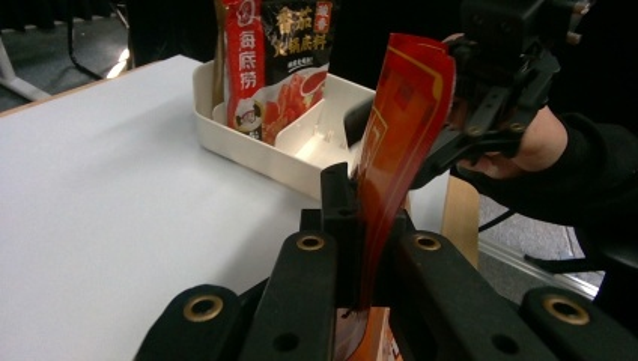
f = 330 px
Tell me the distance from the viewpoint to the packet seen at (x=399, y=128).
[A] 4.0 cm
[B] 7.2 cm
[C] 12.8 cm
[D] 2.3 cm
[B] 7.2 cm
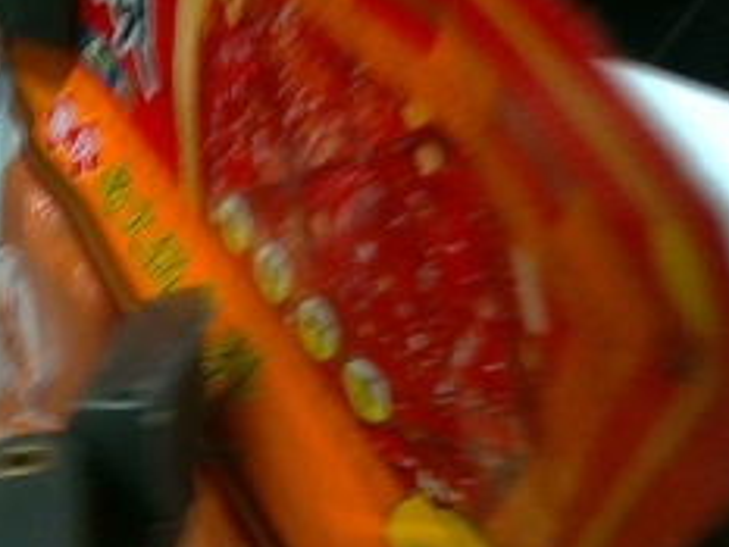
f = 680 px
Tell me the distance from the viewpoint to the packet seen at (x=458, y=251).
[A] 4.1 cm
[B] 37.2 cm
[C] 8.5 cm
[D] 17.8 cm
[C] 8.5 cm
